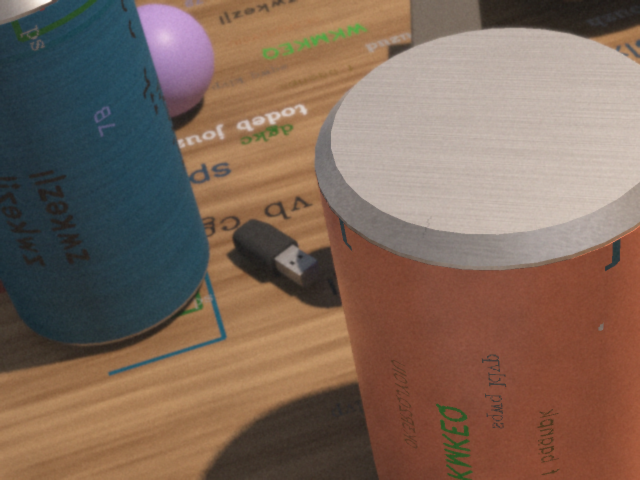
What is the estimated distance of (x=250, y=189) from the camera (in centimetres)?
38.9

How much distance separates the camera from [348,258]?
21.9cm

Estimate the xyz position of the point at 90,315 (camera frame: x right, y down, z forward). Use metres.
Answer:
(-0.069, 0.023, 0.330)

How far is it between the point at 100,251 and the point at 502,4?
0.217 metres

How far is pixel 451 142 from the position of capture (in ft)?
0.708

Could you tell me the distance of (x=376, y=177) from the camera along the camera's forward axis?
0.695 ft

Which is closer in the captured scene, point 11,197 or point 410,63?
point 410,63

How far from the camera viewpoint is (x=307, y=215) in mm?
375

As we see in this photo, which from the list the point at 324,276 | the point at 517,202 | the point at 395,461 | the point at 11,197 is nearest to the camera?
the point at 517,202

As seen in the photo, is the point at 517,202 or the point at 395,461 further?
the point at 395,461

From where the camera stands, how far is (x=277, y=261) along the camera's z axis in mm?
348

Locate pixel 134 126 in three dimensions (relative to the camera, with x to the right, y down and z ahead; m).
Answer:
(-0.051, -0.031, 0.303)

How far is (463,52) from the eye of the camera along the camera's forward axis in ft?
0.780

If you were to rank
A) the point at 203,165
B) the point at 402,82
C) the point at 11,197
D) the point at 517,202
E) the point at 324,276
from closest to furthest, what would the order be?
the point at 517,202, the point at 402,82, the point at 11,197, the point at 324,276, the point at 203,165

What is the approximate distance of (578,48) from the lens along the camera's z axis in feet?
0.762

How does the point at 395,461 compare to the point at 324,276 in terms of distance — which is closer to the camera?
the point at 395,461

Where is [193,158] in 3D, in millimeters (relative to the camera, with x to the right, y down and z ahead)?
(-47, -30, 408)

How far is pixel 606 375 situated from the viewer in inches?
8.70

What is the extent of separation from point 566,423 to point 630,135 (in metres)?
0.061

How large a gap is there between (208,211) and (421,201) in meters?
0.189

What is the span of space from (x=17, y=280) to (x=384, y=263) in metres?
0.158

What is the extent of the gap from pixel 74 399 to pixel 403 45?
198 mm

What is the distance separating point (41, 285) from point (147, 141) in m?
0.055
